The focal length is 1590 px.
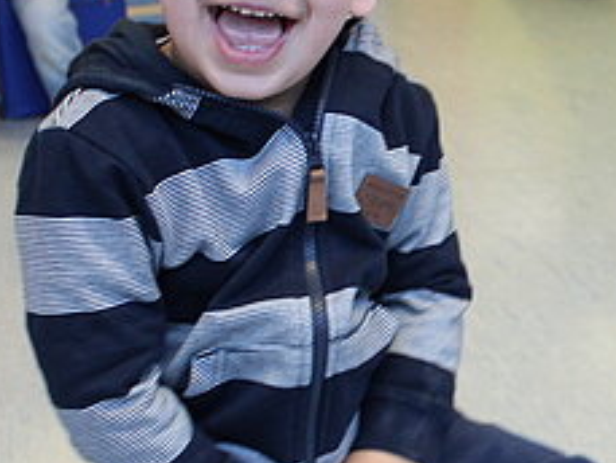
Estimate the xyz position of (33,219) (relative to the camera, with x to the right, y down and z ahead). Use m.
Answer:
(-0.19, -0.01, 1.15)

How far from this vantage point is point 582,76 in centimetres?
374

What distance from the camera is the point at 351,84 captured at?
4.02ft

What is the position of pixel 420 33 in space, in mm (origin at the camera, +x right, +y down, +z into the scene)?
(304, -533, 4305)

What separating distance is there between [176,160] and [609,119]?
7.51 ft

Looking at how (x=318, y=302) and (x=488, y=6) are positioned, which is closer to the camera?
(x=318, y=302)

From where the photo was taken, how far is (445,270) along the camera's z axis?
4.26ft

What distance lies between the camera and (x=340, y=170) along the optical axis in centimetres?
121

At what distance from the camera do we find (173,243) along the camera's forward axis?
1168 mm

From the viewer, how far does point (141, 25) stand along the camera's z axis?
48.4 inches

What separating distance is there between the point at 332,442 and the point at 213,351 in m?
0.13

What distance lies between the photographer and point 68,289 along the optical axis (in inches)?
44.9

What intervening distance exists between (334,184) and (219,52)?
0.13 m

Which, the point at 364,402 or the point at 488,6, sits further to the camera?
the point at 488,6

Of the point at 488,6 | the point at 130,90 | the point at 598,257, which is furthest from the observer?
the point at 488,6

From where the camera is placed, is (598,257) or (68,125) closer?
(68,125)

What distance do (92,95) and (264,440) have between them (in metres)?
0.29

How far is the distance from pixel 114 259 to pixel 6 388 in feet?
3.53

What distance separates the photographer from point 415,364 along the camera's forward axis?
1264 millimetres

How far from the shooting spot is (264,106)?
1.20 meters

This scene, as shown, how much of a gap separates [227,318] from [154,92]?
17 centimetres

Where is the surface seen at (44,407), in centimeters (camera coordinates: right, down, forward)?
(-33, 22, 209)

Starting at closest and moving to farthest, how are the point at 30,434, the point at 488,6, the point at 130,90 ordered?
the point at 130,90 → the point at 30,434 → the point at 488,6
